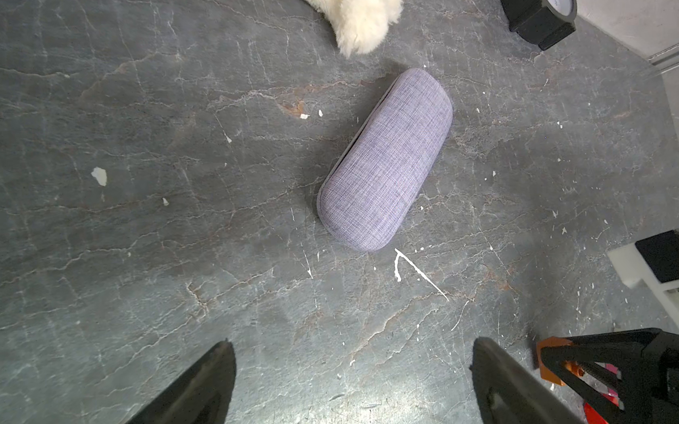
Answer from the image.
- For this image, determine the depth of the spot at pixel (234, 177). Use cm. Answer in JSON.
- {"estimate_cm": 18.5}
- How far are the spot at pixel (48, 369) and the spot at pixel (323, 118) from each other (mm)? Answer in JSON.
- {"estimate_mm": 205}
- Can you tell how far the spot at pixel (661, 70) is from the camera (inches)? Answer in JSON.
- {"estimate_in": 22.0}
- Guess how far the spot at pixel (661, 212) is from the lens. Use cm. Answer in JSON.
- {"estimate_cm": 45.0}
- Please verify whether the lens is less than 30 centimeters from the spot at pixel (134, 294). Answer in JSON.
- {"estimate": true}
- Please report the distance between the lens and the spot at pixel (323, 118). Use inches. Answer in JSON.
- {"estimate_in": 8.5}
